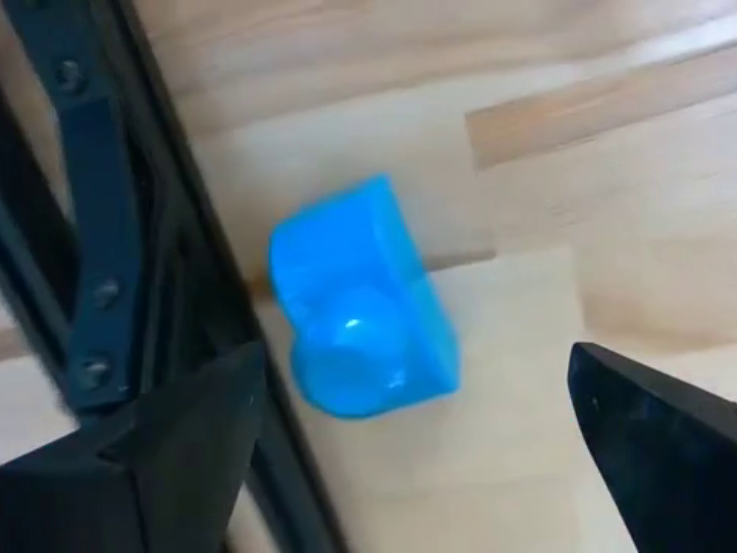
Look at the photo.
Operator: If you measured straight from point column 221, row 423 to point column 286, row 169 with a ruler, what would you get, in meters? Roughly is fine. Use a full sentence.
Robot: The actual distance between point column 221, row 423 and point column 286, row 169 is close to 0.10 meters.
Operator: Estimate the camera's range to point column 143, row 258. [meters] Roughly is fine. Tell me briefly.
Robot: Point column 143, row 258 is at a depth of 0.13 meters.
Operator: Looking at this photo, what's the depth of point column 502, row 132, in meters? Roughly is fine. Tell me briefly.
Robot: Point column 502, row 132 sits 0.14 meters from the camera.
